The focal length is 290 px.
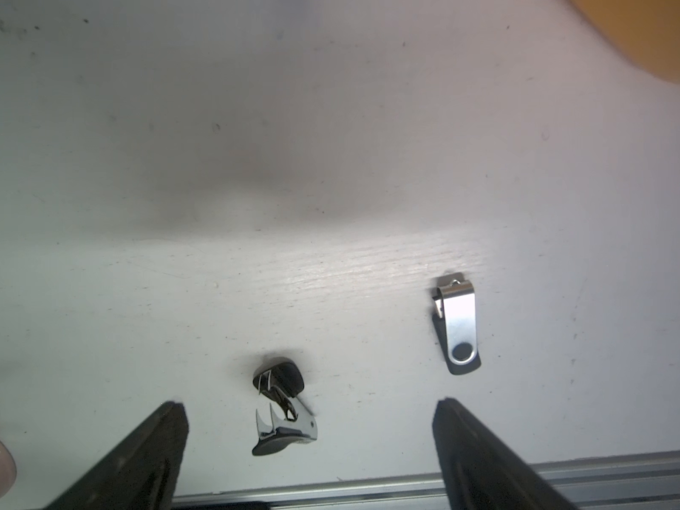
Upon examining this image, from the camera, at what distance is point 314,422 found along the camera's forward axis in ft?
0.628

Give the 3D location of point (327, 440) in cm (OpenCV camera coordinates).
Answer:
(-0.9, 12.3, 20.4)

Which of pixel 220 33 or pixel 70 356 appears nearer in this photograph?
pixel 220 33

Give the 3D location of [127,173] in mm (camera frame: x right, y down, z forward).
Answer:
(-103, -37, 129)

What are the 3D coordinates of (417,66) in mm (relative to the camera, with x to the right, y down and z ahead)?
(33, -76, 126)

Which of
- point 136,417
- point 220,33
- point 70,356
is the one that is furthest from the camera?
point 136,417

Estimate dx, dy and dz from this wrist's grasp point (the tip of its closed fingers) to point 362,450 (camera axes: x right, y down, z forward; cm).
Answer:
(2.4, 8.3, 11.5)

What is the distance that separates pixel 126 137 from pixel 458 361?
0.205 metres

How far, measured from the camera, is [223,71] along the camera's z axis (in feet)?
0.389

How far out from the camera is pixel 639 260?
17.0 cm

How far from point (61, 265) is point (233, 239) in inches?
3.76

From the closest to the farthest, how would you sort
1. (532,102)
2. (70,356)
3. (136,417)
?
(532,102)
(70,356)
(136,417)

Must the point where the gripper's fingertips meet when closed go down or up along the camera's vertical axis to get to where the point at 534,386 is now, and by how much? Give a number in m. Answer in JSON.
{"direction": "down", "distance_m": 0.031}

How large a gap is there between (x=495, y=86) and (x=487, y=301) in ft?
0.338

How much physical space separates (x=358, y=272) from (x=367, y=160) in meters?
0.055

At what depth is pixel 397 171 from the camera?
0.461 ft

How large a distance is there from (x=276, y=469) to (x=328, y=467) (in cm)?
3.9

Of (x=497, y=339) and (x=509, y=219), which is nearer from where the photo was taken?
(x=509, y=219)

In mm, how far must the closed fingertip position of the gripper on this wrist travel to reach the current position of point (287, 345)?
80

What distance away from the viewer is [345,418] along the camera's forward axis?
7.79 inches

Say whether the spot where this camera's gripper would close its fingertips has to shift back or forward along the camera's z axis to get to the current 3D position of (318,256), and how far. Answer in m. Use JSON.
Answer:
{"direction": "forward", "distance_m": 0.057}

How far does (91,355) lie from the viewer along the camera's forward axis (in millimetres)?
163

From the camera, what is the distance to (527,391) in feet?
0.657

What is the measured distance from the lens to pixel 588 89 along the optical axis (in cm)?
13.6

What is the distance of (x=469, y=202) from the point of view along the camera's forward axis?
0.149 metres

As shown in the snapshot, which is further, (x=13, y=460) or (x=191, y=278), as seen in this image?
(x=13, y=460)

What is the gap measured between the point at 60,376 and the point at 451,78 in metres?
0.270
